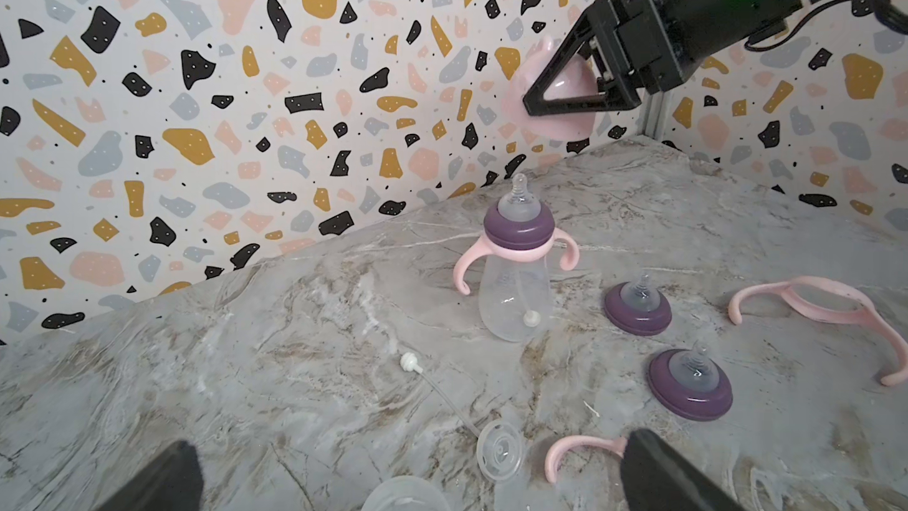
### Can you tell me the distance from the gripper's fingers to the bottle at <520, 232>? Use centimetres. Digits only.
30.9

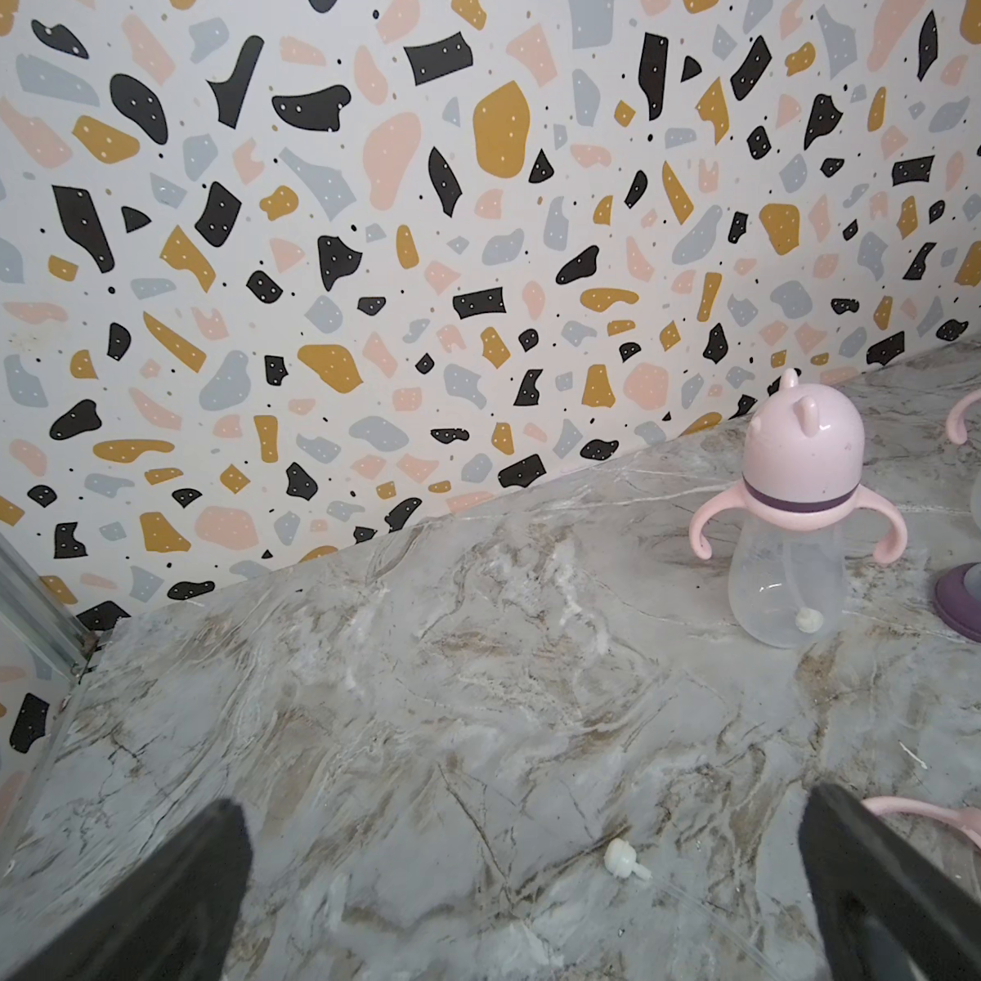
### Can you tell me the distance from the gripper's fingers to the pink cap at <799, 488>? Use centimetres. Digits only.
29.3

